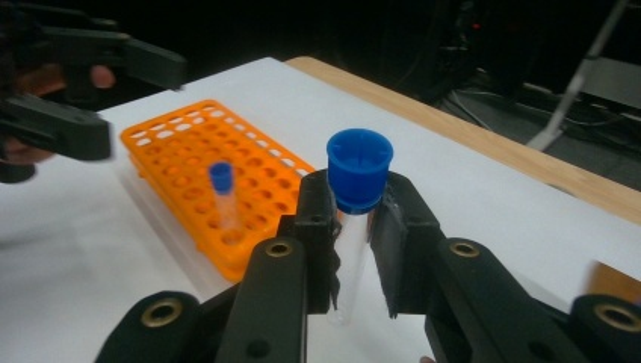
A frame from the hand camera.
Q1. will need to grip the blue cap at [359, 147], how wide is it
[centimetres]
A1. Approx. 1.3 cm

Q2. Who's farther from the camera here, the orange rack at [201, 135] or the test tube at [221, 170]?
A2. The orange rack

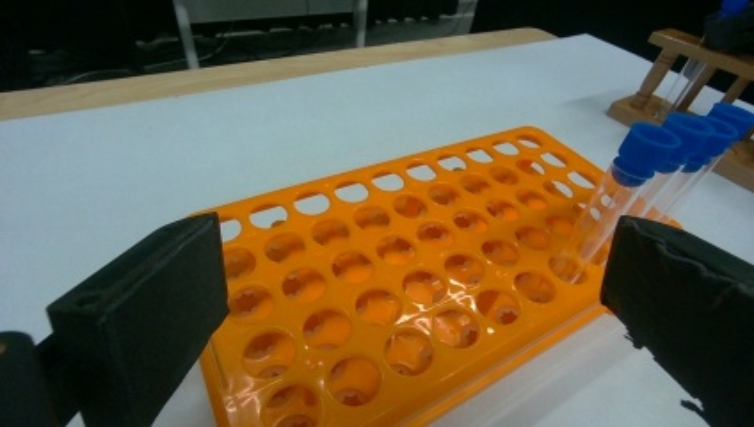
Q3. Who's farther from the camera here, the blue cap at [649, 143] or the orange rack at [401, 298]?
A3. The orange rack

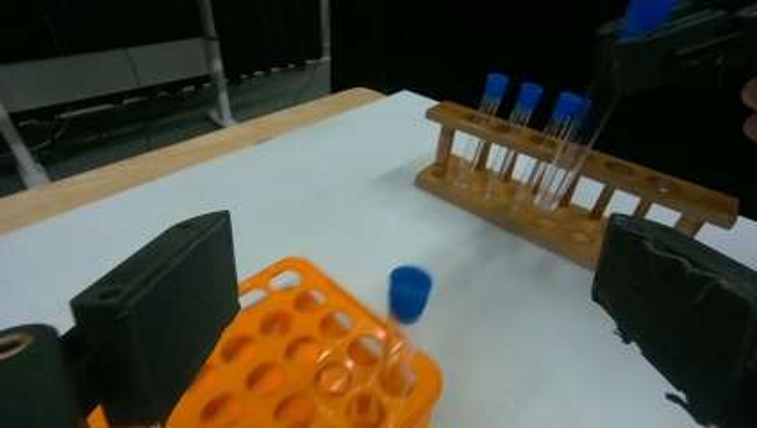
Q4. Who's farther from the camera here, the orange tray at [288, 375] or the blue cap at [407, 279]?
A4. The orange tray

